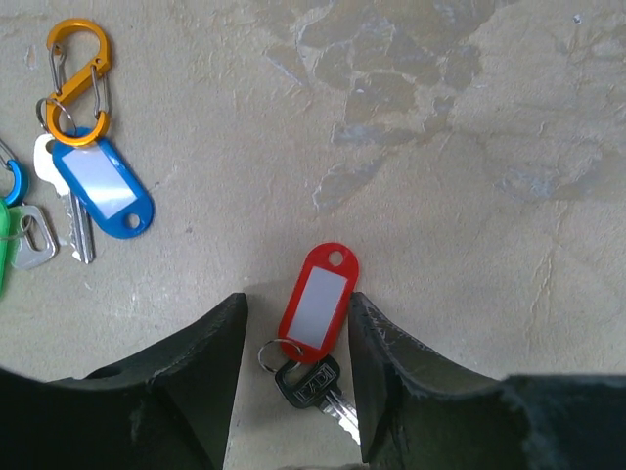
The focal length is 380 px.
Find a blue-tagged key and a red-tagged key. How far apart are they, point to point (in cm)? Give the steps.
Blue-tagged key: at (94, 171), depth ~ 14.8 cm
Red-tagged key: at (314, 317), depth ~ 15.3 cm
Difference across the image ~ 10.4 cm
Depth difference = 15.3 - 14.8 = 0.5 cm
Distance = sqrt(difference across the image**2 + depth difference**2) = sqrt(10.4**2 + 0.5**2) = 10.4 cm
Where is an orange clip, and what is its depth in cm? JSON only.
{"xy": [76, 85], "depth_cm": 14.6}
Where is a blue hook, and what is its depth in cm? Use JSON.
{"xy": [16, 196], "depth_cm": 14.6}
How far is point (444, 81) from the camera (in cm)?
15.5
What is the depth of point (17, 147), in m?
0.15
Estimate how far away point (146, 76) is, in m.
0.15
